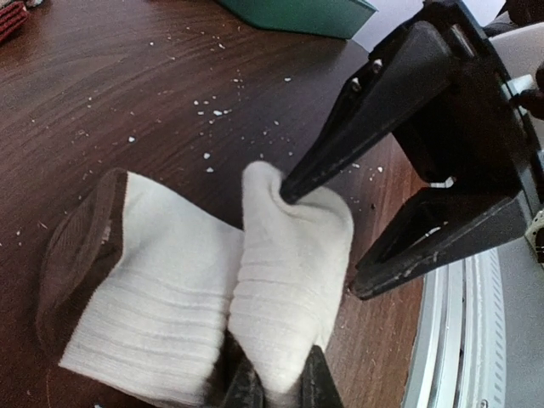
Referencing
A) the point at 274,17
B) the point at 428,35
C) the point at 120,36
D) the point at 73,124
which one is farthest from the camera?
the point at 274,17

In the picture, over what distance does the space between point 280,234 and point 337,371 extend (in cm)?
7.5

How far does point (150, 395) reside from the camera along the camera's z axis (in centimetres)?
6.9

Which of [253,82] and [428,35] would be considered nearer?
[428,35]

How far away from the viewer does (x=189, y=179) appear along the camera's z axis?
135 millimetres

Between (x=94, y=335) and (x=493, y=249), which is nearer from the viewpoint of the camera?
(x=94, y=335)

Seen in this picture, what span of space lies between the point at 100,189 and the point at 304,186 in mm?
78

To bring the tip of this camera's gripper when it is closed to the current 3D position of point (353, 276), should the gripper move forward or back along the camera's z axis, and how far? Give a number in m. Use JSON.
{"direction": "forward", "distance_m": 0.059}

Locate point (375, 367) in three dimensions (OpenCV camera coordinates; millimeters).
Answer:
(50, 81, 128)

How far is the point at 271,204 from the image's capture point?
10.1cm

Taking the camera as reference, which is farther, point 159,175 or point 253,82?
point 253,82

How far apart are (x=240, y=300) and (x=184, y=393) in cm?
3.6

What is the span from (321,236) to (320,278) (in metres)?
0.016

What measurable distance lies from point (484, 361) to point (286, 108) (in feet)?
0.861

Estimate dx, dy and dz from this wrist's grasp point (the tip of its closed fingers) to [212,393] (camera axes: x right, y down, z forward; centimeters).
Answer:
(-2.2, 0.4, -1.9)

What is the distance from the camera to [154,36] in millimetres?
187

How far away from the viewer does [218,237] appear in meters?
0.112

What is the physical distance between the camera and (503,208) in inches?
3.32

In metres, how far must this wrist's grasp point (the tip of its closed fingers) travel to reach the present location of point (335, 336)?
0.044

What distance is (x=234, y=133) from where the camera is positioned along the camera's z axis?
0.169 metres

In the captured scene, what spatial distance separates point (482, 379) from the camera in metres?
0.157

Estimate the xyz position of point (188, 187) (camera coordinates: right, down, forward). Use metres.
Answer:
(-0.044, -0.012, 0.133)

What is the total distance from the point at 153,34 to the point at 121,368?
23.4 centimetres

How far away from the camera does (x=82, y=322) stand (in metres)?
0.074

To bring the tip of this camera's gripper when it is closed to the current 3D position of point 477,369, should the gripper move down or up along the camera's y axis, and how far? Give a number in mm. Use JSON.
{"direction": "down", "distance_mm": 69}

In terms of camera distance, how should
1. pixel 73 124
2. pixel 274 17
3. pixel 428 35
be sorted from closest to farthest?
pixel 428 35, pixel 73 124, pixel 274 17

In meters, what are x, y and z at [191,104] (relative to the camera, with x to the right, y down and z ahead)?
(-0.055, -0.067, 0.164)
